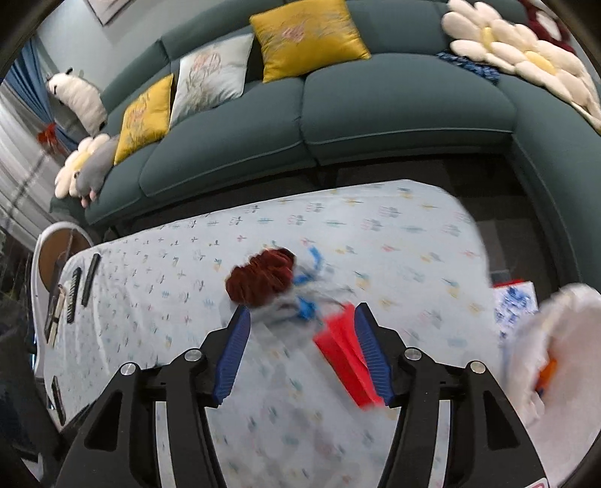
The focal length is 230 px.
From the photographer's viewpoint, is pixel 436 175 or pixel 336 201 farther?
pixel 436 175

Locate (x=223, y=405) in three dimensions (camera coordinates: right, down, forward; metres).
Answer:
(-0.089, 0.174, 0.210)

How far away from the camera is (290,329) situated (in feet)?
0.773

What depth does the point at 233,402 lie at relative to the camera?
0.690ft

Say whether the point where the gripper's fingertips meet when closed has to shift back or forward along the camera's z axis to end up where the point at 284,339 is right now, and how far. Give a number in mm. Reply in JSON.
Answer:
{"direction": "forward", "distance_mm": 103}

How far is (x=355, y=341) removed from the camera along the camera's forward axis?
17.6 cm

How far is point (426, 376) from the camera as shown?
0.061 meters

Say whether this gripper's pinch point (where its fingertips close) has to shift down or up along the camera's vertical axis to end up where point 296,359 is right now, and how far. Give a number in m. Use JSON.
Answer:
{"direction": "down", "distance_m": 0.072}

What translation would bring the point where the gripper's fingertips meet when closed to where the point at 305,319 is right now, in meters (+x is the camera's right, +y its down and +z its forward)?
(0.002, 0.033, 0.107)

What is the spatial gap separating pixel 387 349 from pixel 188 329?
27.4 centimetres

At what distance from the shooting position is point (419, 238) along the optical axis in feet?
0.784

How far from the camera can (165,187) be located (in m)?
0.747

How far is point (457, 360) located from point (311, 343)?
14.9 centimetres

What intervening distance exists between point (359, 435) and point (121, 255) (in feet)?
1.805

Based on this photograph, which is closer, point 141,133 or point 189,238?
point 189,238

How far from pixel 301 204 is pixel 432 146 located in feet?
1.706

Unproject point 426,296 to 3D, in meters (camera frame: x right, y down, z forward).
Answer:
(0.126, 0.045, 0.207)

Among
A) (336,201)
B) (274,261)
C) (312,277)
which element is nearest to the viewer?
(274,261)

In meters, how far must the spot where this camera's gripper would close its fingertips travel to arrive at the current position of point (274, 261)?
0.106

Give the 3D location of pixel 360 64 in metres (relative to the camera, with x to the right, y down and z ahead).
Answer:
(0.204, -0.656, 0.594)

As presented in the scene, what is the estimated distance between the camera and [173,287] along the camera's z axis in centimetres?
31.6

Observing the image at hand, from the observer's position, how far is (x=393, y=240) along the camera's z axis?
248 millimetres

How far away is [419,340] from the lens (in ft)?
0.624

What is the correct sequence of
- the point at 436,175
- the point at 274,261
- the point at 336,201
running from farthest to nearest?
the point at 436,175
the point at 336,201
the point at 274,261

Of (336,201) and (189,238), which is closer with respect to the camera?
(336,201)

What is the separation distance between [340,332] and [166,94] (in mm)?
1312

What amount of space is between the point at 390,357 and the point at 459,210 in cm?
24.9
